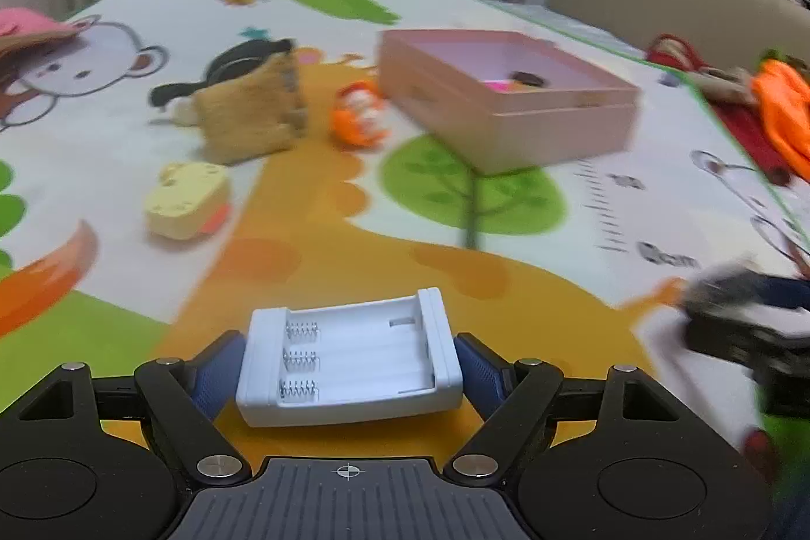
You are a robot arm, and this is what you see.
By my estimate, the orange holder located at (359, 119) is 32 cm from the camera.
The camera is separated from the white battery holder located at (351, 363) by 14 cm.
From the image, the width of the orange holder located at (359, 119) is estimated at 4 cm.
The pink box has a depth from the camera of 28 cm.
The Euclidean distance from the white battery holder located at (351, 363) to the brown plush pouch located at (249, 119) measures 23 cm.
